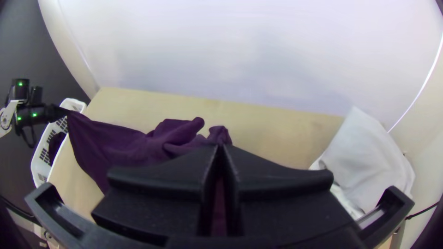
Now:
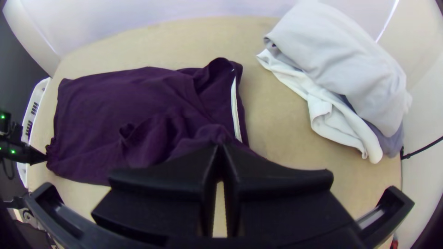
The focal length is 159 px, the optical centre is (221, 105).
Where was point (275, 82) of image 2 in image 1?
hidden
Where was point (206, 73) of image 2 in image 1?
hidden
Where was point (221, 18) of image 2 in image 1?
[279, 110]
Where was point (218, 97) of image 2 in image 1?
hidden
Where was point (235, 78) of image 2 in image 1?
hidden
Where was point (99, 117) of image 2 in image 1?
hidden
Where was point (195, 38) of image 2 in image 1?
[256, 133]
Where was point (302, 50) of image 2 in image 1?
[344, 174]
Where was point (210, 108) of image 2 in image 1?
hidden
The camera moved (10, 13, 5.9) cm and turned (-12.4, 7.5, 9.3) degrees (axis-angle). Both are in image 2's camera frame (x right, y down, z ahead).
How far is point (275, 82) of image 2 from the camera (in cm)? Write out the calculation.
Same point in image 1: hidden, so can't triangulate
Estimated depth ≈ 26.9 cm
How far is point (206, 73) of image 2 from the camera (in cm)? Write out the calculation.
Same point in image 1: hidden, so can't triangulate
Estimated depth ≈ 24.5 cm
